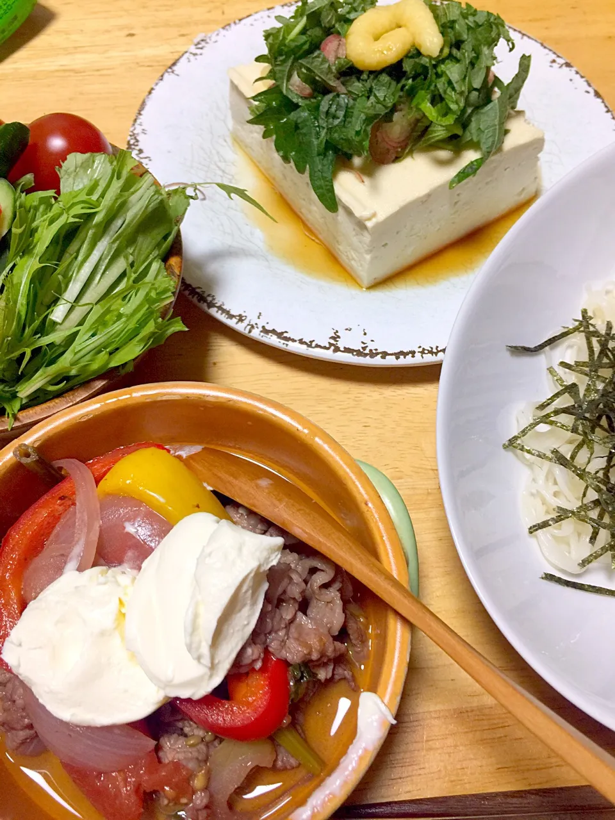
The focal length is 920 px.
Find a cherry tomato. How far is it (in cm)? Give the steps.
Pixel: (56, 148)
Endpoints: (9, 180), (91, 123)
Size in pixels = √((91 − 9)² + (180 − 123)²) = 100 px
Physical size ≈ 3.8 cm
Depth = focal length × physical size / size in pixels = 920 × 3.8 / 100 = 35.0 cm
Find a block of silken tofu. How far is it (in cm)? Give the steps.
Pixel: (394, 190)
Endpoints: (241, 146), (533, 195)
Size in pixels = √((533 − 241)² + (195 − 146)²) = 296 px
Physical size ≈ 12.5 cm
Depth = focal length × physical size / size in pixels = 920 × 12.5 / 296 = 38.9 cm
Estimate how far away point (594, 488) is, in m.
0.303
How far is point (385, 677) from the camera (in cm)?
25.9
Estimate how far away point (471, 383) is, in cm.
30.4
